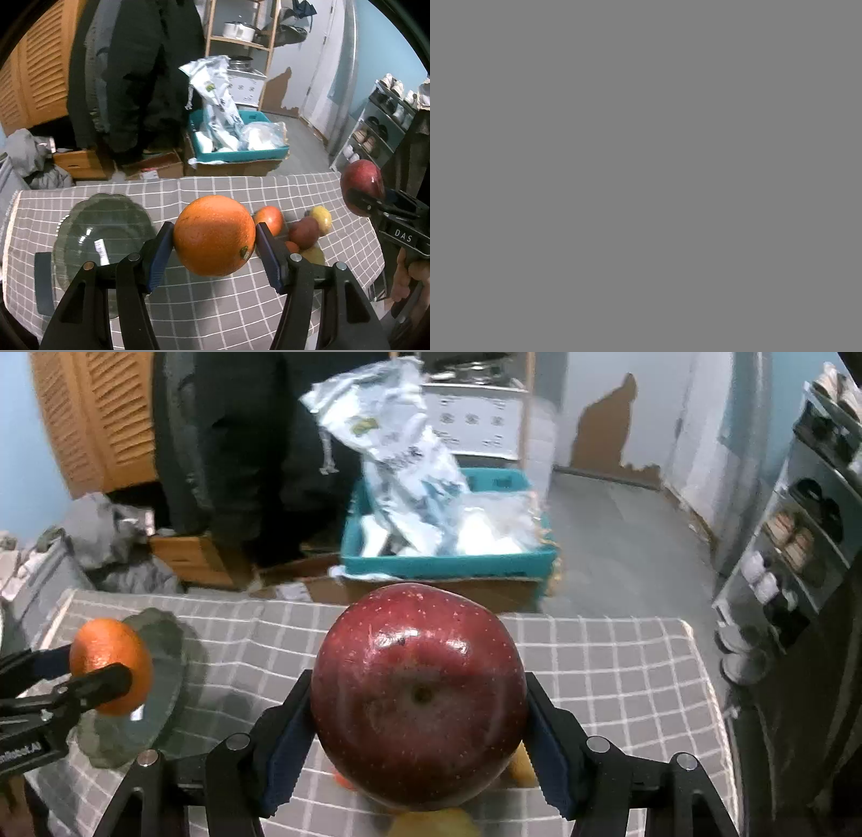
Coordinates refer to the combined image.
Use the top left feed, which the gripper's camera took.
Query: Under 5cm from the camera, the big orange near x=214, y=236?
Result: no
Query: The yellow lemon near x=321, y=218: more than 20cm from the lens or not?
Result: yes
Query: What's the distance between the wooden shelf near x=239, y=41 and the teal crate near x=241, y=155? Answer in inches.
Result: 20.5in
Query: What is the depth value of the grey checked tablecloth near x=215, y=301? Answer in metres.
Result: 0.224m
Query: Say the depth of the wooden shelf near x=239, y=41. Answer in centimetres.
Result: 51.9cm
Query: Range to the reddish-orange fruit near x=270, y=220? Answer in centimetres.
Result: 30.5cm
